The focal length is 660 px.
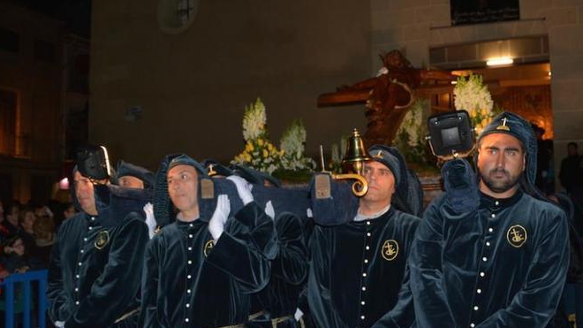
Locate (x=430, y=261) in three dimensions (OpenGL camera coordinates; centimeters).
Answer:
(69, -48, -329)

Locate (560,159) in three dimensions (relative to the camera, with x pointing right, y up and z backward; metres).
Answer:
(4.95, 0.08, -12.15)

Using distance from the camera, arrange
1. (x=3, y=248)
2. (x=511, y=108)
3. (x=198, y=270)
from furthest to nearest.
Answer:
1. (x=511, y=108)
2. (x=3, y=248)
3. (x=198, y=270)

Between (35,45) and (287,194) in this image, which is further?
(35,45)

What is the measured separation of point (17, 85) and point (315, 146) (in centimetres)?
1781

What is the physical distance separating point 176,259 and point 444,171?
66.8 inches

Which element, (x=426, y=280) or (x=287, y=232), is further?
(x=287, y=232)

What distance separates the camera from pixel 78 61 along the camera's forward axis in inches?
1184

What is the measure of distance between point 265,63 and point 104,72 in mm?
4440

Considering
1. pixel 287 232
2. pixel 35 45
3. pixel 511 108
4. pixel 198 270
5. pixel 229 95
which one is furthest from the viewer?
pixel 35 45

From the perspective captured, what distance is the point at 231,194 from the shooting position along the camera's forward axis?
4.00 metres

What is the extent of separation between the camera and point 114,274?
423 cm

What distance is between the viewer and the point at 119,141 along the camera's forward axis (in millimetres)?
16298

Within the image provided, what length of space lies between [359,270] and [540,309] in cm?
112

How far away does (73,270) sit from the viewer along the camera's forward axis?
456 centimetres

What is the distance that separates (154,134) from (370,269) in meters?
12.8

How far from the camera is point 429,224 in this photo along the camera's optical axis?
11.0ft

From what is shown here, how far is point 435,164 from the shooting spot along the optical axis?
8.03m

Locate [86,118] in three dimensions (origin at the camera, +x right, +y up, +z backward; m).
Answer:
(-9.22, 2.06, -29.89)

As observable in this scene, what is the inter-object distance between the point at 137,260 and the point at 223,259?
2.83 ft

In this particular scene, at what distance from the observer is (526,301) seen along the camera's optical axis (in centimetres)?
303

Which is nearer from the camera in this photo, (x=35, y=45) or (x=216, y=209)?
(x=216, y=209)

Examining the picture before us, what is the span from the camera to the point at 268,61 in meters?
14.9
